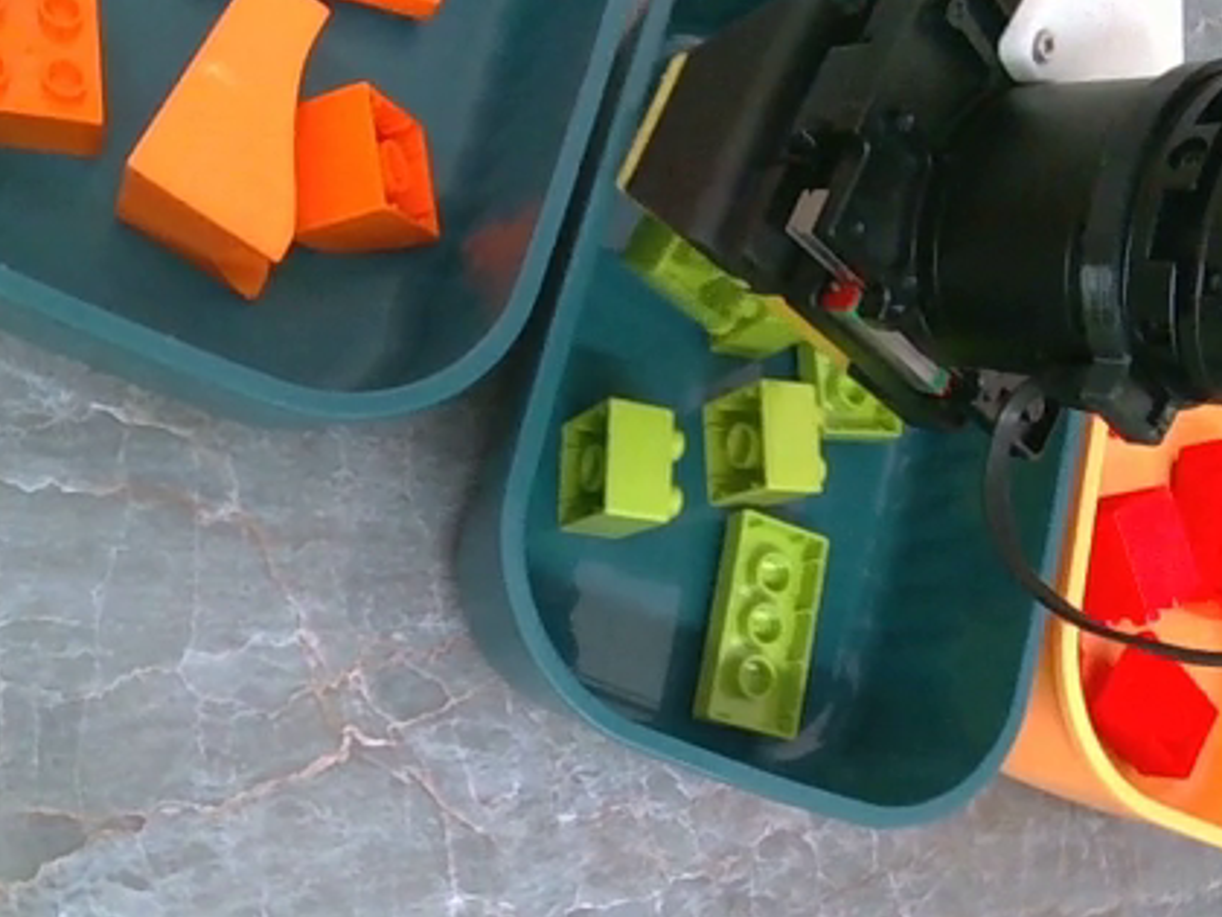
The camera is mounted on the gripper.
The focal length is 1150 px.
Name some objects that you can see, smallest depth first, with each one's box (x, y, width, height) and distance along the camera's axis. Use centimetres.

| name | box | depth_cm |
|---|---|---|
| orange lego brick | [297, 82, 142, 171] | 27.9 |
| green lego brick | [559, 399, 125, 140] | 30.2 |
| green lego brick | [704, 378, 122, 129] | 32.6 |
| green lego brick | [695, 509, 134, 230] | 34.8 |
| red lego brick | [1082, 486, 125, 137] | 39.1 |
| red lego brick | [1088, 649, 131, 128] | 40.1 |

